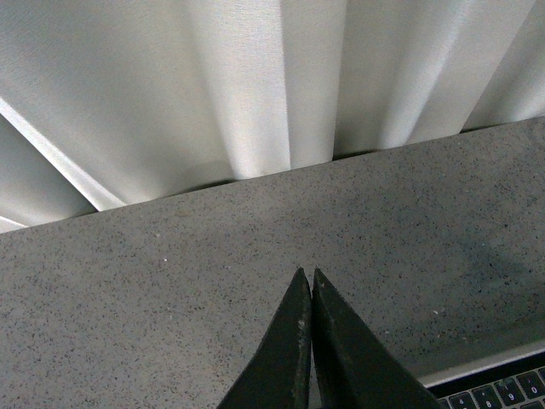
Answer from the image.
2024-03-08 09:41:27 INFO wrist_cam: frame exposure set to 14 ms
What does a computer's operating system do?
It manages the computer's hardware and lets other programs run on it.
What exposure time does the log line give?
The log line gives an exposure time of 14 ms.
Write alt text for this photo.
A grey speckled surface in front of a pale draped curtain, with dark pointed gripper tips and the corner of a laptop at the bottom.
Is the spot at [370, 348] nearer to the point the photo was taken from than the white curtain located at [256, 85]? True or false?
true
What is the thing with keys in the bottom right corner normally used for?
Typing
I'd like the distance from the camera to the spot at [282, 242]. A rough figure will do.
35 centimeters
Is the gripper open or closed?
Closed, or very nearly so
